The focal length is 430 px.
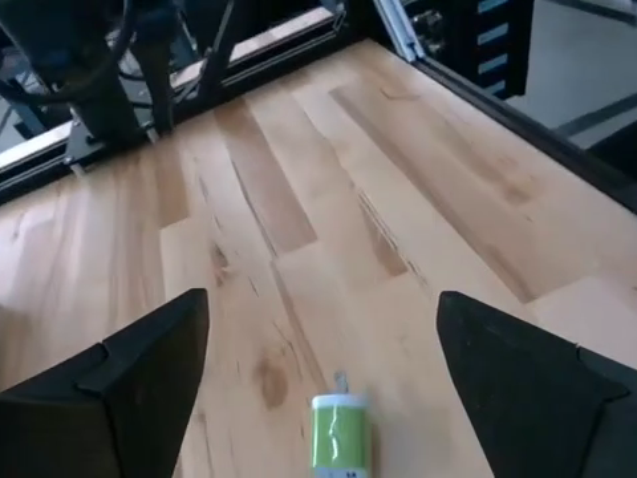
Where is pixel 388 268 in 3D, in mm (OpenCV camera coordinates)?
(48, 21, 303)

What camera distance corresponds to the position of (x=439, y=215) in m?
0.325

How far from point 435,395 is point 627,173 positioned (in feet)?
0.674

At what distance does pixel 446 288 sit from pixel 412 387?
70 millimetres

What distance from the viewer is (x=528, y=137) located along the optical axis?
0.356 metres

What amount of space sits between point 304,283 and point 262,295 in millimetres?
33

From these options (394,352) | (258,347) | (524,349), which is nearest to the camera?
(524,349)

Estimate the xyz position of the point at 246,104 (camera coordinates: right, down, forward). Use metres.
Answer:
(-0.092, -0.170, 0.540)

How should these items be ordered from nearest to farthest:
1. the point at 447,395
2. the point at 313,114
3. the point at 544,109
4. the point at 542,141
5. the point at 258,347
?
the point at 447,395, the point at 258,347, the point at 542,141, the point at 313,114, the point at 544,109

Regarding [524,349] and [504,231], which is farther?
[504,231]

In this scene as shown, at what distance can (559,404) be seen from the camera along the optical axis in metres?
0.068

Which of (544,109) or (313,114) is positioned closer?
(313,114)

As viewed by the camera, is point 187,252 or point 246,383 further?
point 187,252

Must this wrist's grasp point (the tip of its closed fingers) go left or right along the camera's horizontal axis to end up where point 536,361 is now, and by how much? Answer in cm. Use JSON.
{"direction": "right", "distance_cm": 3.4}

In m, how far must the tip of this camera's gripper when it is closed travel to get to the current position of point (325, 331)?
0.176

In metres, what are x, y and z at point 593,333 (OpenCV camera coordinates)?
(0.145, 0.050, 0.237)

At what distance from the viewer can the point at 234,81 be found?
55.1cm

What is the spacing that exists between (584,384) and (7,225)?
1.995 ft

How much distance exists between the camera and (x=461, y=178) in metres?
0.346

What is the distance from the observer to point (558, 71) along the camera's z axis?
1.975 meters

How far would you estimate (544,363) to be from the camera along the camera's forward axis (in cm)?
7.1

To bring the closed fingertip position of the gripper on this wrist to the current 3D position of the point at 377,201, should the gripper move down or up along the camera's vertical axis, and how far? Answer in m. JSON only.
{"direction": "up", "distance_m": 0.051}

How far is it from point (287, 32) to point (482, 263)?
47.4cm

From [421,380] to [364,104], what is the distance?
31.1cm

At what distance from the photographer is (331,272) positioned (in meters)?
0.314

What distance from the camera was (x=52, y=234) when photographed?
1.498ft

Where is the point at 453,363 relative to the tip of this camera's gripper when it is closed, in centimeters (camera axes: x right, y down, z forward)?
(2.9, 0.8, -1.0)
